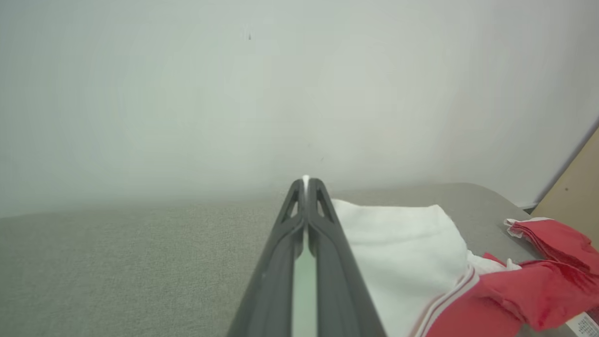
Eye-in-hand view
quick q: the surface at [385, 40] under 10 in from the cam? no
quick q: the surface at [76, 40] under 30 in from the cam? yes
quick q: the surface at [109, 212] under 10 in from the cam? no
